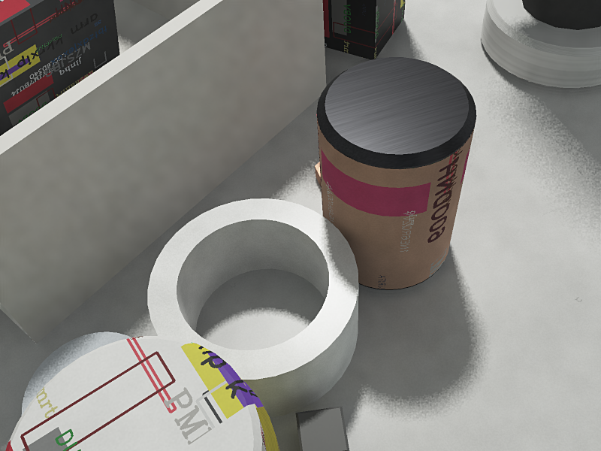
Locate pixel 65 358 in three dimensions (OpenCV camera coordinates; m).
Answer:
(-0.121, 0.068, 0.325)

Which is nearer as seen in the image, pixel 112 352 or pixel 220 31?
pixel 112 352

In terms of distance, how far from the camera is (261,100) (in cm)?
40.7

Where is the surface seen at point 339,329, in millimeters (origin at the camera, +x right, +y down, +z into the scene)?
(18, 48, 293)

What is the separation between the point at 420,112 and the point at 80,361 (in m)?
0.182

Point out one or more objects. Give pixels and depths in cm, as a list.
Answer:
- can (394, 165): 27.4 cm

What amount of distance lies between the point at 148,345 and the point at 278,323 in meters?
0.170

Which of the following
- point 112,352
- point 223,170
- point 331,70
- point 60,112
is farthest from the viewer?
point 331,70

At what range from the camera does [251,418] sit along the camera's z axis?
0.557 feet

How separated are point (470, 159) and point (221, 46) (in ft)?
0.582

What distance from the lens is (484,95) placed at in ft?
1.479

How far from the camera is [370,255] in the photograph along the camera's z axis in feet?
1.086

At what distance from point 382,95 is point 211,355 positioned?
163 mm

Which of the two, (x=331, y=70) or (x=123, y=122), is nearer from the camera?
(x=123, y=122)

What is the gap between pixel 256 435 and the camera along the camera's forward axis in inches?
6.59

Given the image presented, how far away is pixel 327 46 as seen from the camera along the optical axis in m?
0.493

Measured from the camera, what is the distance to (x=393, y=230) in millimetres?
310

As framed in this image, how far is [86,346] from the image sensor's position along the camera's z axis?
1.079 feet
